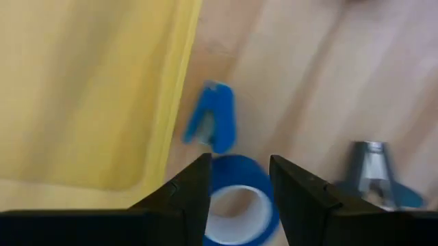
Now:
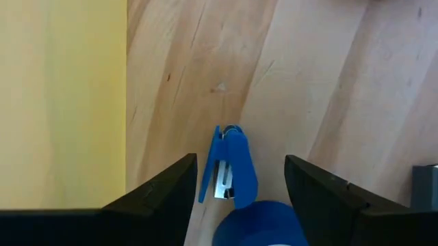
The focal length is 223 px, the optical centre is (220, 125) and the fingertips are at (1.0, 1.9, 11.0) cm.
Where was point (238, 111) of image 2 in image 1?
[227, 71]
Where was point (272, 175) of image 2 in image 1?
[247, 133]
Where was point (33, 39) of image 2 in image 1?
out of view
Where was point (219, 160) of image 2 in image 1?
[207, 111]
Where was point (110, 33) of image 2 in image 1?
out of view
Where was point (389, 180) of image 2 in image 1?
[336, 150]
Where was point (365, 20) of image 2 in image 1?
[338, 20]
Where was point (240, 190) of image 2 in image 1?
[220, 139]
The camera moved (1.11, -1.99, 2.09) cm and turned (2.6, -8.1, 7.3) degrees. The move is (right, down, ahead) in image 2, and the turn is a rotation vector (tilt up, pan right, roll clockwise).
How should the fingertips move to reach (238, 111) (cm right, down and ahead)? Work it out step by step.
Match in image 1: (227, 71)
Lens distortion: small
With the camera's turn undone = (227, 71) rotated by (-2.6, 8.1, -7.3) degrees = (252, 79)
Disparity in y = 79 - 111 = -32 px
Pixels from centre = 79 - 125 = -46 px
Depth = (focal length * move down - pixels from centre * move ahead) / disparity = (223 * (-1.99) - (-46) * 2.09) / (-32) = (-443.77 - (-96.14)) / (-32) = -347.63 / (-32) = 10.9 cm
Right of the camera = (x - centre x) * depth / focal length = (238 - 220) * 10.9 / 223 = 0.9 cm
Down from the camera = (y - centre y) * depth / focal length = (111 - 125) * 10.9 / 223 = -0.7 cm
Offset = (right, down, depth) - fingertips = (0.9, -0.7, 10.9) - (1.0, 1.9, 11.0) = (-0.1, -2.6, -0.1) cm
Would the fingertips close on that exact spot? no
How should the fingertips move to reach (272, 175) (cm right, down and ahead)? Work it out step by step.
Match in image 1: (247, 133)
Lens distortion: small
With the camera's turn undone = (247, 133) rotated by (-2.6, 8.1, -7.3) degrees = (281, 138)
Disparity in y = 138 - 175 = -37 px
Pixels from centre = 138 - 125 = 13 px
Depth = (focal length * move down - pixels from centre * move ahead) / disparity = (223 * (-1.99) - 13 * 2.09) / (-37) = (-443.77 - 27.17) / (-37) = -470.94 / (-37) = 12.7 cm
Right of the camera = (x - centre x) * depth / focal length = (272 - 220) * 12.7 / 223 = 3.0 cm
Down from the camera = (y - centre y) * depth / focal length = (175 - 125) * 12.7 / 223 = 2.8 cm
Offset = (right, down, depth) - fingertips = (3.0, 2.8, 12.7) - (1.0, 1.9, 11.0) = (2.0, 0.9, 1.7) cm
Would the fingertips close on that exact spot? maybe
